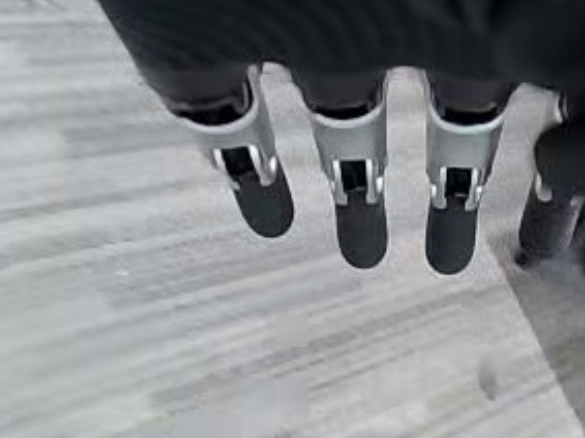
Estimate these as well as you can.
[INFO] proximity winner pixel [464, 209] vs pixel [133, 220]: pixel [464, 209]
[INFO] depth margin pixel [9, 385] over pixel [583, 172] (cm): 52.7
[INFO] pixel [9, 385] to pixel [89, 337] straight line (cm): 7.5
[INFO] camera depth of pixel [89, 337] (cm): 63.3
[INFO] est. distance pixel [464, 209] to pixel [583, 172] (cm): 10.2
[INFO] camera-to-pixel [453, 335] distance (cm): 75.0
